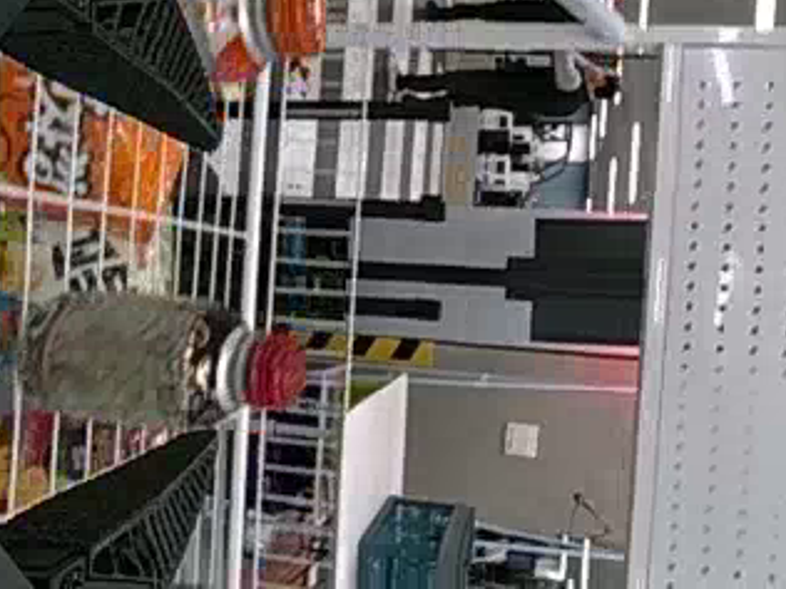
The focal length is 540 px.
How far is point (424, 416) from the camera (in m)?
2.166
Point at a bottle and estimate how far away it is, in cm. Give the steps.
Pixel: (138, 359)
Edge pixels: (18, 360), (304, 360)
Apparent size = 304 − 18 = 286 px
Actual size ≈ 13.3 cm
Depth = focal length × actual size ÷ apparent size = 540 × 13.3 ÷ 286 = 25.1 cm
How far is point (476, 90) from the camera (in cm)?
387.9
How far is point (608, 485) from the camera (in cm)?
198.6
